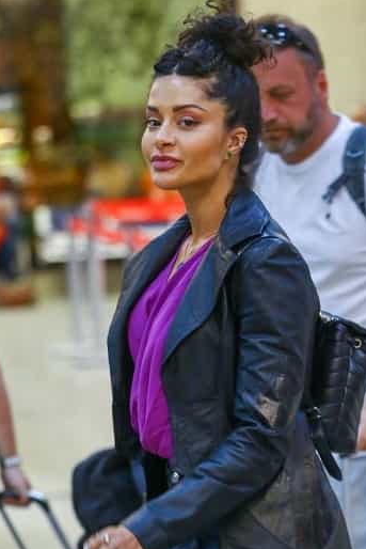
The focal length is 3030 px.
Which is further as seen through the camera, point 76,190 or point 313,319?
point 76,190

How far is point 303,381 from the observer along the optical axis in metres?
5.04

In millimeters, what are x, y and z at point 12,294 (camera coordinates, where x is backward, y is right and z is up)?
(-29738, -1678, -194)

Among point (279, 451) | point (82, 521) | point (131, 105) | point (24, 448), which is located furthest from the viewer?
point (131, 105)

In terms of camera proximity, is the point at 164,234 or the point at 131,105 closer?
the point at 164,234

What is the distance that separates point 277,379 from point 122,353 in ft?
1.50

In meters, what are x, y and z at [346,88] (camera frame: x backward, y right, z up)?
(-24.19, 1.31, 1.49)

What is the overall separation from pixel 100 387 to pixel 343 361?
1575cm

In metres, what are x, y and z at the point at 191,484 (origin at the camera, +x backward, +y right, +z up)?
(-4.84, 0.01, -0.34)

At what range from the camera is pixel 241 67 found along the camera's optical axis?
519 cm

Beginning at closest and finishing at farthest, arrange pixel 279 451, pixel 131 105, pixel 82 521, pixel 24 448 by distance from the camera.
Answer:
pixel 279 451, pixel 82 521, pixel 24 448, pixel 131 105

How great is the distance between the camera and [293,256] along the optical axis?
5029 millimetres

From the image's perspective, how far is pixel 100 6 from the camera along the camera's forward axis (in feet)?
107

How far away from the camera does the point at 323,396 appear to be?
5.28 m

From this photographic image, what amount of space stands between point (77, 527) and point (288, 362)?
8759 millimetres

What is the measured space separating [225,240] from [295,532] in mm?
498

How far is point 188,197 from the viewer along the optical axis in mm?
5208

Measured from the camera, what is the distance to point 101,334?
23.9 metres

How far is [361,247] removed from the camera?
742cm

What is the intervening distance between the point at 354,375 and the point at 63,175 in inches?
1114

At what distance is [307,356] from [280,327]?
184 mm

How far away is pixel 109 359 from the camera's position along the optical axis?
539cm

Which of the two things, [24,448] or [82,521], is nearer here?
[82,521]
